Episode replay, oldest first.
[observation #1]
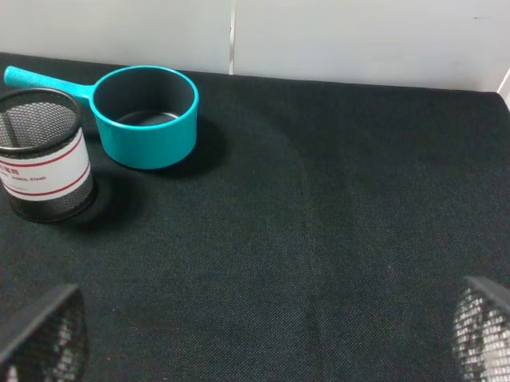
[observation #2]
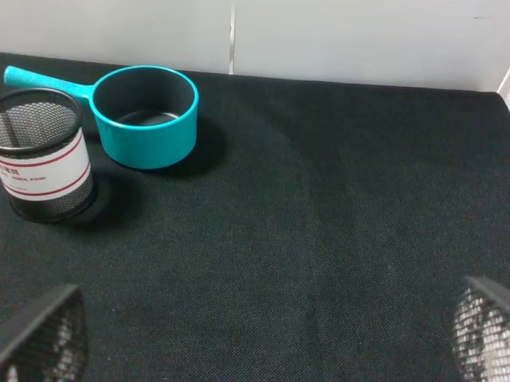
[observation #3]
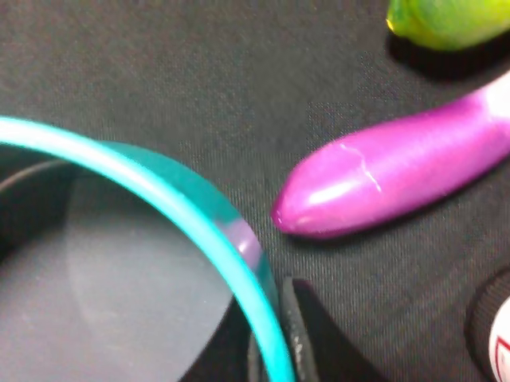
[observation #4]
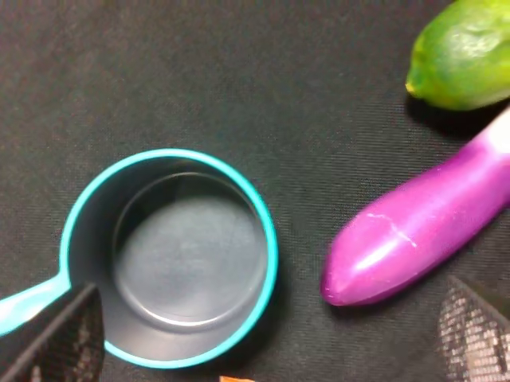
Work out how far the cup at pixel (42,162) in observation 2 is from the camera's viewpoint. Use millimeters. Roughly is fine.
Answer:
417 millimetres
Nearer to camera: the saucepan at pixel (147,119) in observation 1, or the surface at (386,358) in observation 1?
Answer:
the surface at (386,358) in observation 1
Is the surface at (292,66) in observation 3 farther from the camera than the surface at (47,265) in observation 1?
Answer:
nope
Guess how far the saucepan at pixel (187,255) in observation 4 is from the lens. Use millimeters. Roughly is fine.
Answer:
307 millimetres
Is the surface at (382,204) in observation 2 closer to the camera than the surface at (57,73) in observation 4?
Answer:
nope
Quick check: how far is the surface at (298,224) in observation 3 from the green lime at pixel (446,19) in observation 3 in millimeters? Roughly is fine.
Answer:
123 millimetres
